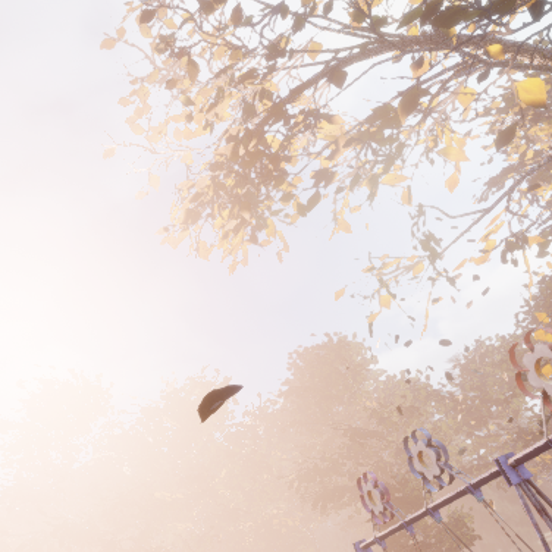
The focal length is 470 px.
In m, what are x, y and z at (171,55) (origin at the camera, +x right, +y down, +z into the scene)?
(-4.42, -9.08, 18.99)

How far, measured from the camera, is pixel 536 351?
7.19 m

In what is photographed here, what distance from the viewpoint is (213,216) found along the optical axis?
2230cm

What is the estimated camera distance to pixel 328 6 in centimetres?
1476

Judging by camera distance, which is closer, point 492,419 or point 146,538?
point 146,538

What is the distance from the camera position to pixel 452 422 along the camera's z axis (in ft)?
167

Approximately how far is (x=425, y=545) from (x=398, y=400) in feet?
84.5

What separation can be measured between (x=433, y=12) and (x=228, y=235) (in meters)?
13.5

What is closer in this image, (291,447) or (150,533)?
(150,533)

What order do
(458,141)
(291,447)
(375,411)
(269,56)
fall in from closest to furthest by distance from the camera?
(269,56)
(458,141)
(375,411)
(291,447)

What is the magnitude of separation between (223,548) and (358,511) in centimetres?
3846

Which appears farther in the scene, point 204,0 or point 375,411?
point 375,411

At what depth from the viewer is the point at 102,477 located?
6072cm

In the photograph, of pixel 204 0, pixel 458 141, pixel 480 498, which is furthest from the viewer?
pixel 458 141

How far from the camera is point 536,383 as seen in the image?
23.9ft

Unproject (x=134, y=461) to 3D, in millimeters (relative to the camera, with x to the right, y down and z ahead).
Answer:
(-19065, 24660, 60165)

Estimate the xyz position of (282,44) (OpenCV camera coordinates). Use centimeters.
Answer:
(12, -902, 1859)

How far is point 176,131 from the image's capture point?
1989 cm

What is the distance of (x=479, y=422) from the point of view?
181ft

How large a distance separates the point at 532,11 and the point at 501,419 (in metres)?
58.6

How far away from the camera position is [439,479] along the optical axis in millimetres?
9402

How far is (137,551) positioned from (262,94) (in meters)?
52.2

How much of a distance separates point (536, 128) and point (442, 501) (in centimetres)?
3826
